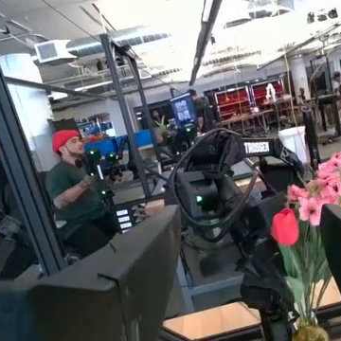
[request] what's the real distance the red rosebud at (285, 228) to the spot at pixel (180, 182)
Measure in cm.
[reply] 16.3
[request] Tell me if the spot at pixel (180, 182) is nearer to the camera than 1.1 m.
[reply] yep
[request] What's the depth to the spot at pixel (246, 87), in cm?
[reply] 478.6
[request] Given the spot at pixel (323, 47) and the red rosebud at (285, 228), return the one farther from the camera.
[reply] spot at pixel (323, 47)
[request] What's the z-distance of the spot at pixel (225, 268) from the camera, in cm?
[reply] 207.9
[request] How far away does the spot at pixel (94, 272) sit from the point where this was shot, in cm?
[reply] 6.4
